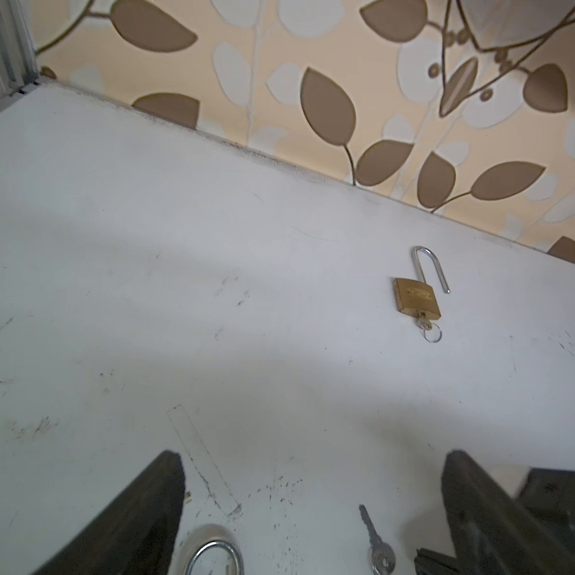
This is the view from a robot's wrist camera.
If the image is read out row by row starting from the top, is the small key at <381, 552> reached after the brass padlock at <416, 300>?
Answer: yes
If the small key at <381, 552> and the brass padlock at <416, 300> were lined up directly in front of the lens without changing how far each is from it, which would stay fully visible, the brass padlock at <416, 300> or the small key at <381, 552>?
Answer: the small key
If you set aside whichever of the brass padlock at <416, 300> and the small key at <381, 552> is farther from the camera, is the small key at <381, 552> what remains?
Answer: yes
Scanning the photo from top to bottom, which of the brass padlock at <416, 300> or the small key at <381, 552> would you reach first?
Answer: the brass padlock
In an unaltered print of this photo, which half, left or right, should you tell a friend to check for the small key at <381, 552>?
Answer: right
